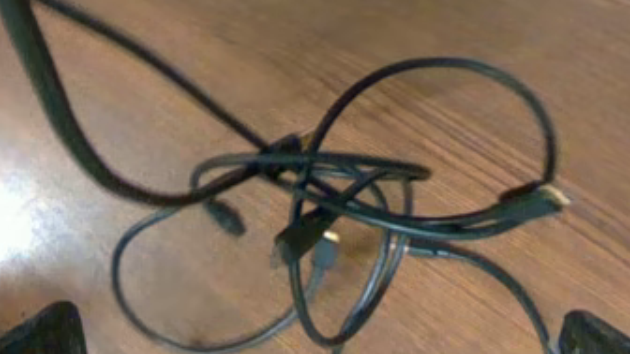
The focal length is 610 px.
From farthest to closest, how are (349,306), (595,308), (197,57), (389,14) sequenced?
(197,57) > (389,14) > (349,306) > (595,308)

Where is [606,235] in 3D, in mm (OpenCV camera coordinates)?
(192, 38, 403)

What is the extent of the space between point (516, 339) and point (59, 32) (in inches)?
18.99

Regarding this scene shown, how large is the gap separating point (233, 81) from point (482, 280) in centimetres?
25.4

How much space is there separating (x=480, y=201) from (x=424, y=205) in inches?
1.55

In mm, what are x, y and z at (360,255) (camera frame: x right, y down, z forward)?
(33, 55, 440)

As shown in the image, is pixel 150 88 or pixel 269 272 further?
pixel 150 88

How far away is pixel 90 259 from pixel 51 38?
229 millimetres

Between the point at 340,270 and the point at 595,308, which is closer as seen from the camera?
the point at 595,308

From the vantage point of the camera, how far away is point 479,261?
41.6 centimetres

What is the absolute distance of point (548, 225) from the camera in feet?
1.358

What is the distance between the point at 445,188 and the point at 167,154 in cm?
22.7

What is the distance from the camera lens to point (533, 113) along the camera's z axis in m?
0.439

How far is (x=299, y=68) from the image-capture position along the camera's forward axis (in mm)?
500

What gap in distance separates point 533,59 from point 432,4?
0.094 metres

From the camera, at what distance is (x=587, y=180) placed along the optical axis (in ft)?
1.363

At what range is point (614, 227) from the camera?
0.403m

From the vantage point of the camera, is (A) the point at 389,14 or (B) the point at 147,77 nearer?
(A) the point at 389,14

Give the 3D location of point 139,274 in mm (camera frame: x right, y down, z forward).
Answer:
(-135, 74, 480)

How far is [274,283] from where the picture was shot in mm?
450

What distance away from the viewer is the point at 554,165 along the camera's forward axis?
0.424m

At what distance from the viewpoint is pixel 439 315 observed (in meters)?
0.415

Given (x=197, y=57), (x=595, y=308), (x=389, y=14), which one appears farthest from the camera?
(x=197, y=57)
